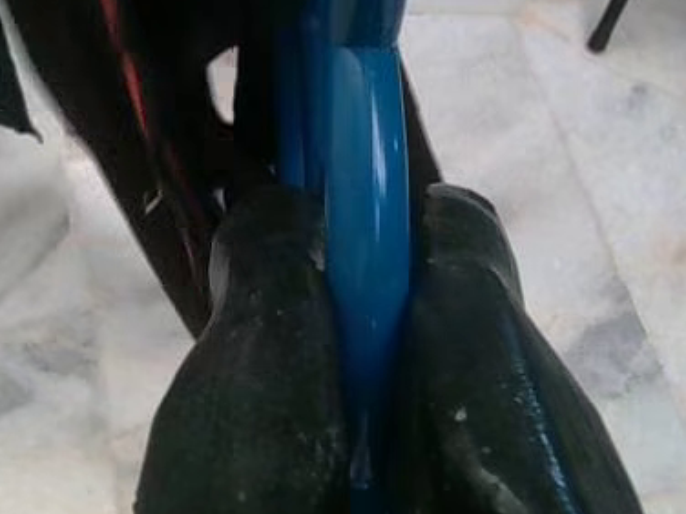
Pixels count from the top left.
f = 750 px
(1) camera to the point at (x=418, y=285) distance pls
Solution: 7.6 cm.
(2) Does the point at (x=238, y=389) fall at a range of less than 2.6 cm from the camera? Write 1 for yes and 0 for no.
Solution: 0
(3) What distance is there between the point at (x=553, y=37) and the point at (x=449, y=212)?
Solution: 103.4 cm.
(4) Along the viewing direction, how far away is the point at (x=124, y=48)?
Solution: 10.2 cm.
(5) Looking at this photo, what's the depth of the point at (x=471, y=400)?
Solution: 6.2 cm.
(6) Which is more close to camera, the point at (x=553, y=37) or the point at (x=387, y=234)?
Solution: The point at (x=387, y=234).
